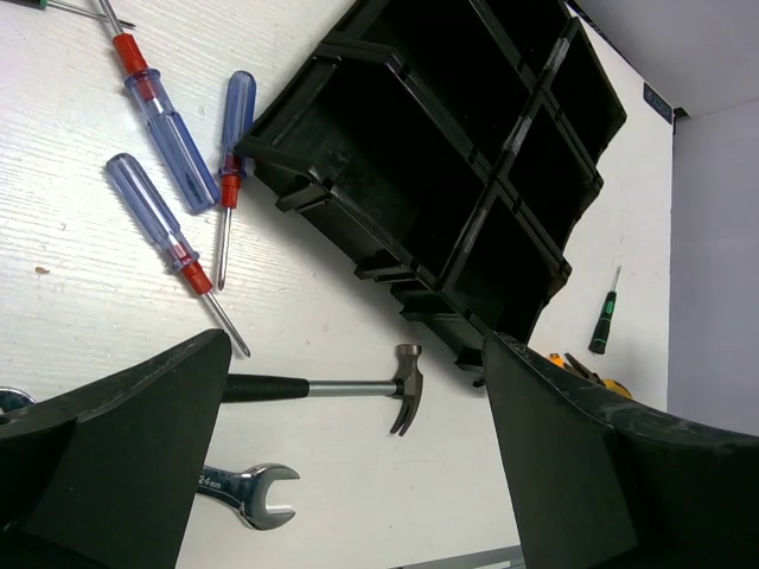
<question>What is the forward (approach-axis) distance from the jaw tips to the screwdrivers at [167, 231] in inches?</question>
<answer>~5.6 in.</answer>
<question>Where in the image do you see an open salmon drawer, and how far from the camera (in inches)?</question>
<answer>I don't see any open salmon drawer in this image.</answer>
